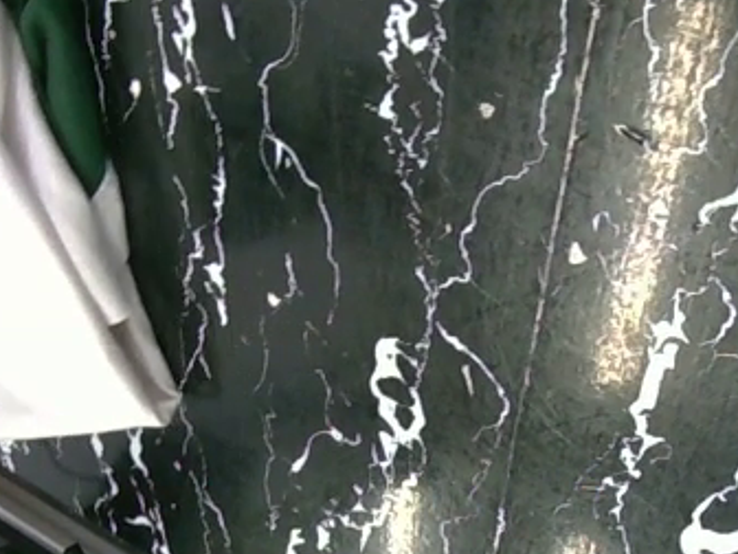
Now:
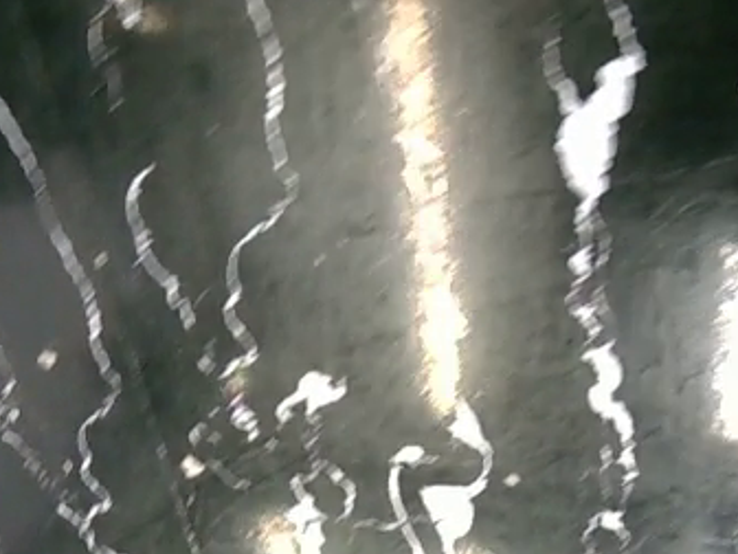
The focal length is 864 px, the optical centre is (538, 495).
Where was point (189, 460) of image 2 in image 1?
[577, 247]
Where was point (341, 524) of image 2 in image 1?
[703, 350]
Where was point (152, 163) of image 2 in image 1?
out of view
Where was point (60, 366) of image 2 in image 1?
[494, 119]
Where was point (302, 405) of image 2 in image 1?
[728, 211]
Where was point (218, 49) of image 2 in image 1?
out of view
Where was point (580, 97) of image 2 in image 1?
out of view
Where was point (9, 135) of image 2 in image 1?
out of view
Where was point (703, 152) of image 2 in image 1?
out of view
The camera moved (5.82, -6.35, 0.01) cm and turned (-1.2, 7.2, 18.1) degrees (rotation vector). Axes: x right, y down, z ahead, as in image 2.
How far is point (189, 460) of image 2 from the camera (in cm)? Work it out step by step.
Match in image 1: (577, 247)
Lens distortion: small
With the camera's turn undone = (577, 247) rotated by (1.2, -7.2, -18.1) degrees = (387, 243)
Parallax in y = 243 − 460 = -217 px
Pixels from centre = 243 − 495 = -252 px
Depth = (focal length × move down − pixels from centre × move ahead) / parallax = (864 × (-6.35) − (-252) × 0.01) / (-217) = (-5486.4 − (-2.52)) / (-217) = -5483.88 / (-217) = 25.3 cm
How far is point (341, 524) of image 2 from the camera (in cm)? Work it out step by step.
Match in image 1: (703, 350)
Lens distortion: small
With the camera's turn undone = (703, 350) rotated by (1.2, -7.2, -18.1) degrees = (539, 307)
Parallax in y = 307 − 524 = -217 px
Pixels from centre = 307 − 495 = -188 px
Depth = (focal length × move down − pixels from centre × move ahead) / parallax = (864 × (-6.35) − (-188) × 0.01) / (-217) = (-5486.4 − (-1.88)) / (-217) = -5484.52 / (-217) = 25.3 cm
